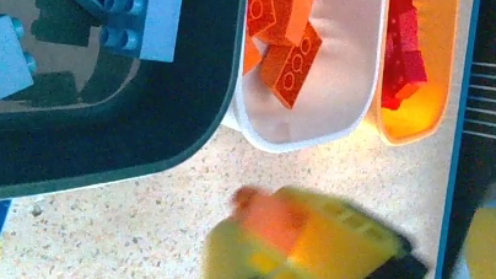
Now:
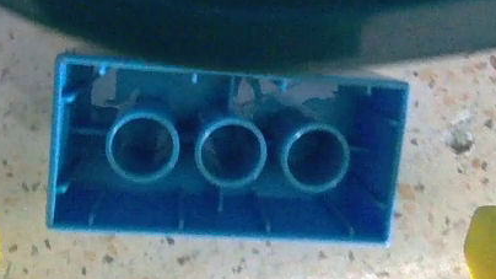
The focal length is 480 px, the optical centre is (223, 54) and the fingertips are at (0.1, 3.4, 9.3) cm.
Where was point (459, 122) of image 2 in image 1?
[38, 201]
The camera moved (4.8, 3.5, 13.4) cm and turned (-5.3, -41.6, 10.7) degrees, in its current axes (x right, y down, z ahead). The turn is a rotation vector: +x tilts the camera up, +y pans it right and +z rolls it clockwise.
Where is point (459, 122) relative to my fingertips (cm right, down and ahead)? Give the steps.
Same point in image 1: (38, 201)
Lens distortion: small, but the parallax is too slight for a reliable depth
Depth: about 11.5 cm
Right of the camera = (x - centre x) * depth / focal length = (459 - 223) * 11.5 / 480 = 5.7 cm
Down from the camera = (y - centre y) * depth / focal length = (122 - 54) * 11.5 / 480 = 1.6 cm
Offset = (right, down, depth) - fingertips = (5.7, 1.6, 11.5) - (0.1, 3.4, 9.3) = (5.6, -1.8, 2.2) cm
Would the fingertips close on that exact spot? no
